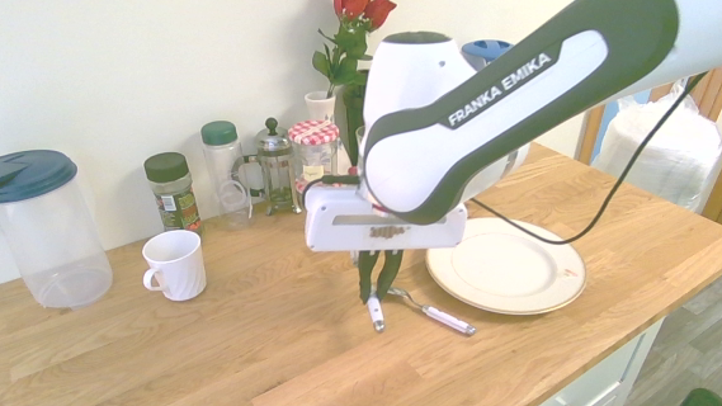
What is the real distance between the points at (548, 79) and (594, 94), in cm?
3.0
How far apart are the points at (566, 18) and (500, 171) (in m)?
0.165
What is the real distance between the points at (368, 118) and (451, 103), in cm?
16.4
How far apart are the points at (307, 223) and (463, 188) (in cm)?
23.6
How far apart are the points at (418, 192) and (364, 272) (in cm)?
26.4
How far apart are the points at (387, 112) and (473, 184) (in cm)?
13.0
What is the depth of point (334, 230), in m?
0.589
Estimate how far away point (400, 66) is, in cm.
46.5
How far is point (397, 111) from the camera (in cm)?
48.6
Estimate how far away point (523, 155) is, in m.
0.475
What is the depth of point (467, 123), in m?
0.357
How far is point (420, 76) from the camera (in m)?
0.467
